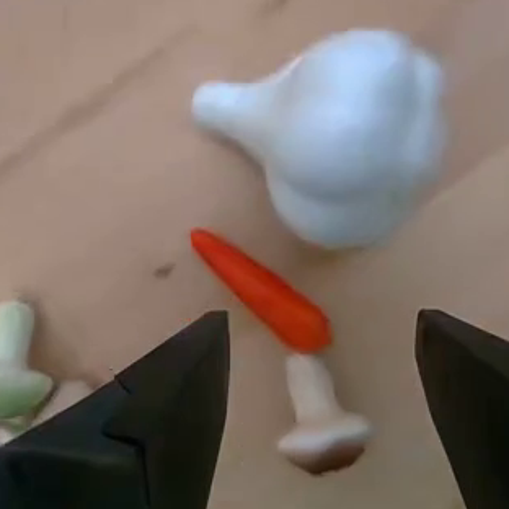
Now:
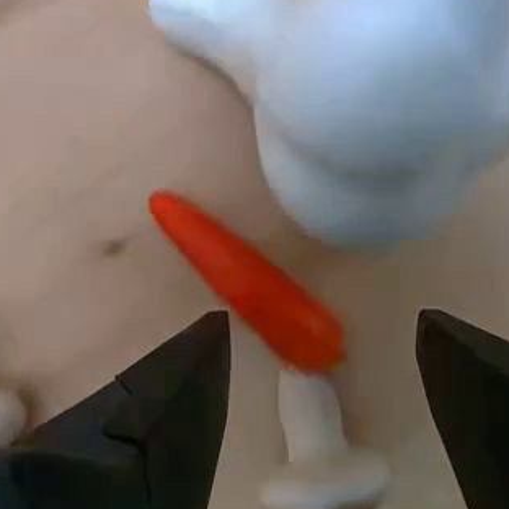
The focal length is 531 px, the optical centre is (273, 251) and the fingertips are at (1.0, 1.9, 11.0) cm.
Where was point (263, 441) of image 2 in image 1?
[275, 411]
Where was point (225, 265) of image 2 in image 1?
[245, 280]
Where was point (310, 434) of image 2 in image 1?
[311, 399]
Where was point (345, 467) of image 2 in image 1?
[338, 421]
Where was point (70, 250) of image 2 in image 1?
[132, 273]
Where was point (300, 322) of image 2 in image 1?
[301, 319]
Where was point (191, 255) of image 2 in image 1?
[220, 273]
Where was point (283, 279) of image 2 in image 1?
[287, 288]
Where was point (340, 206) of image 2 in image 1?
[328, 219]
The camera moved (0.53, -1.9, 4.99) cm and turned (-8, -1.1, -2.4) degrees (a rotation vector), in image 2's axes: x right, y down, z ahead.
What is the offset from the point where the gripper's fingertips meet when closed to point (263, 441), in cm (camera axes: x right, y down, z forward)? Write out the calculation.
Match in image 1: (275, 411)
Lens distortion: small
Without the rotation = (275, 411) rotated by (8, 1.1, 2.4) degrees = (280, 333)
Parallax in y = 333 - 441 = -108 px
Pixels from centre = 333 - 251 = 82 px
Depth = (focal length · move down - pixels from centre · move ahead) / parallax = (531 · (-1.9) - 82 · 4.99) / (-108) = (-1008.9 - 409.18) / (-108) = -1418.08 / (-108) = 13.1 cm
Right of the camera = (x - centre x) · depth / focal length = (263 - 273) · 13.1 / 531 = -0.2 cm
Down from the camera = (y - centre y) · depth / focal length = (441 - 251) · 13.1 / 531 = 4.7 cm
From the fingertips = (right, down, depth) - fingertips = (-0.2, 4.7, 13.1) - (1.0, 1.9, 11.0) = (-1.2, 2.8, 2.1) cm
If I closed now, would that point be between the fingertips? no
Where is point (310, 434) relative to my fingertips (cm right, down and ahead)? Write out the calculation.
Match in image 1: (311, 399)
Lens distortion: small
Without the rotation = (311, 399) rotated by (8, 1.1, 2.4) degrees = (316, 323)
Parallax in y = 323 - 434 = -111 px
Pixels from centre = 323 - 251 = 72 px
Depth = (focal length · move down - pixels from centre · move ahead) / parallax = (531 · (-1.9) - 72 · 4.99) / (-111) = (-1008.9 - 359.28) / (-111) = -1368.18 / (-111) = 12.3 cm
Right of the camera = (x - centre x) · depth / focal length = (310 - 273) · 12.3 / 531 = 0.9 cm
Down from the camera = (y - centre y) · depth / focal length = (434 - 251) · 12.3 / 531 = 4.2 cm
From the fingertips = (right, down, depth) - fingertips = (0.9, 4.2, 12.3) - (1.0, 1.9, 11.0) = (-0.1, 2.3, 1.3) cm
If I closed now, would that point be between the fingertips? no
